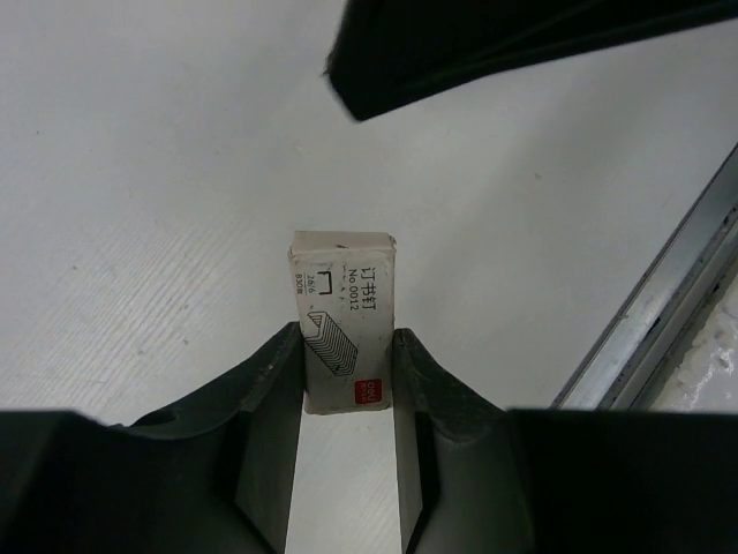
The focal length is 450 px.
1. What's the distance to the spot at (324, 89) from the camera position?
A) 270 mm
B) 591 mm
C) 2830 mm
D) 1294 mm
A
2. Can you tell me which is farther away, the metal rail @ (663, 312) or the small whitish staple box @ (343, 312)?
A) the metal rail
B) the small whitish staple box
A
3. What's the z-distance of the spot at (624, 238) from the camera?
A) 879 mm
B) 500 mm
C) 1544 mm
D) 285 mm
D
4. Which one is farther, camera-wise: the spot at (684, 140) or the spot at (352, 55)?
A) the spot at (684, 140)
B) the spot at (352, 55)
A
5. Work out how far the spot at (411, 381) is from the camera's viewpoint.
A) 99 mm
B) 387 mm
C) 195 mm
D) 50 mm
A
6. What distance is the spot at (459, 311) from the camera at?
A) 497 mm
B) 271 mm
B
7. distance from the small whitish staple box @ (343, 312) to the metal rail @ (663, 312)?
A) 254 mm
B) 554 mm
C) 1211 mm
A
